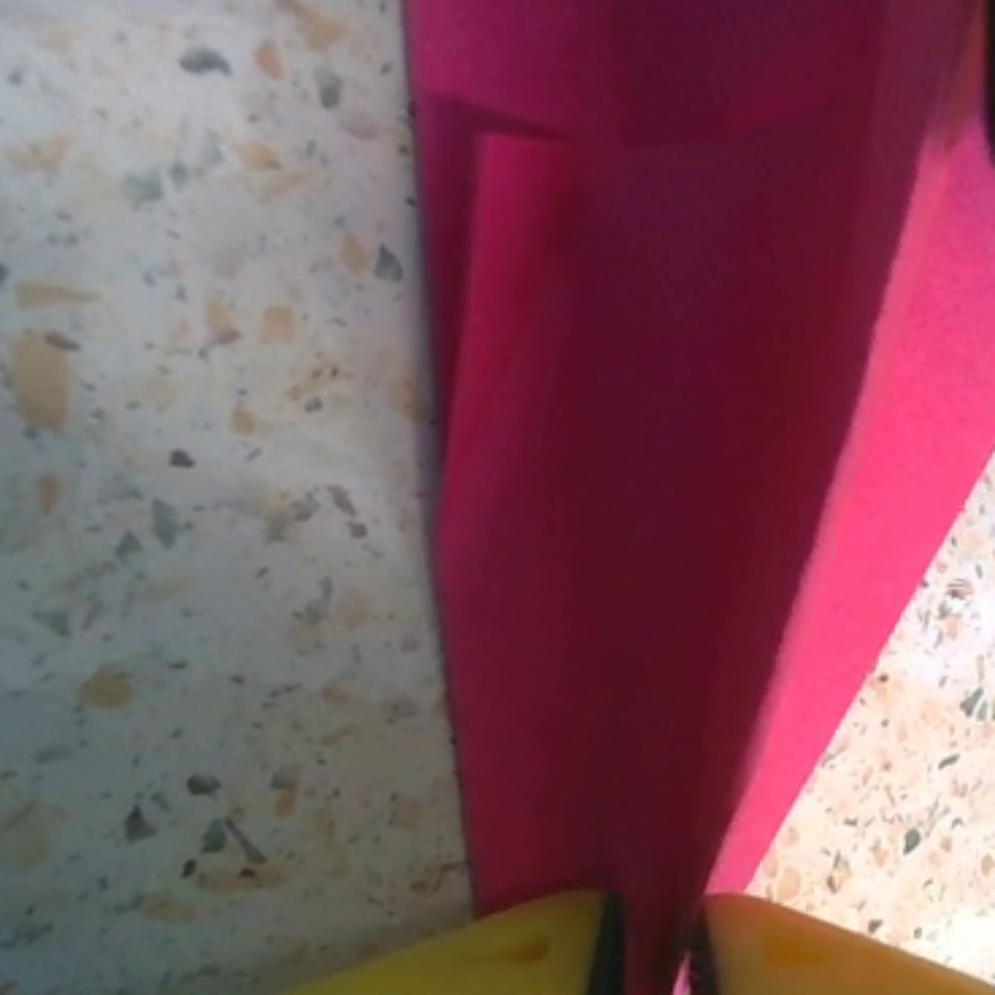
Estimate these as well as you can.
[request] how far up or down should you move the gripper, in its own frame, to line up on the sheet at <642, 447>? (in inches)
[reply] 1.7 inches up.
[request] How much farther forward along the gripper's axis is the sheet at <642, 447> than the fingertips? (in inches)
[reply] 0.4 inches.
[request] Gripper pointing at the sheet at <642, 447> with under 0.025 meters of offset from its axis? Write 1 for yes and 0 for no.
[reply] 0
